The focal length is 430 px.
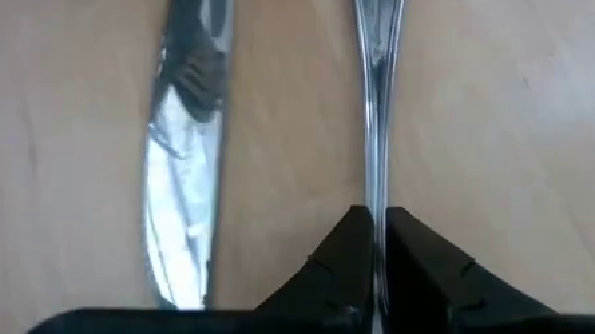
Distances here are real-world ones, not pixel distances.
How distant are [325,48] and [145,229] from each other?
6.6cm

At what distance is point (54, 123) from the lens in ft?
0.35

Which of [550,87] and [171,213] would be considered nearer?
[171,213]

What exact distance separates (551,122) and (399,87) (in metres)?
0.05

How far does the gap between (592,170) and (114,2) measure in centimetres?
14.1

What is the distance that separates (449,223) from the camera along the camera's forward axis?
11.1cm

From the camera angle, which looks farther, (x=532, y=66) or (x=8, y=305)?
(x=532, y=66)

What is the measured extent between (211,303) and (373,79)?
70 millimetres

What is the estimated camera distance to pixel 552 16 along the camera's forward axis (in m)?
0.13

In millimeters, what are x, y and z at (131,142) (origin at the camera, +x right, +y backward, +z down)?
(-41, -109, -6)

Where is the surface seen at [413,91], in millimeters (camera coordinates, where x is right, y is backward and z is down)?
(33, -119, -21)

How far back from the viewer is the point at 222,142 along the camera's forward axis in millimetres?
111

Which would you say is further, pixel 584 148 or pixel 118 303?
pixel 584 148

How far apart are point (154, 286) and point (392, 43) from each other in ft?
0.29

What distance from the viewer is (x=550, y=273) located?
0.11 meters

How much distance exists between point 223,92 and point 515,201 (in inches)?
3.26

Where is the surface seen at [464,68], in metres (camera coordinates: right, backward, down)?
(0.049, -0.122, -0.029)

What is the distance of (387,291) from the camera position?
0.09 meters

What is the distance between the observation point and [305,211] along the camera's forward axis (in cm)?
10.8

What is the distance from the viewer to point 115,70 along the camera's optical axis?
0.371 feet

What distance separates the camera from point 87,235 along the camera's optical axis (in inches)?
4.04
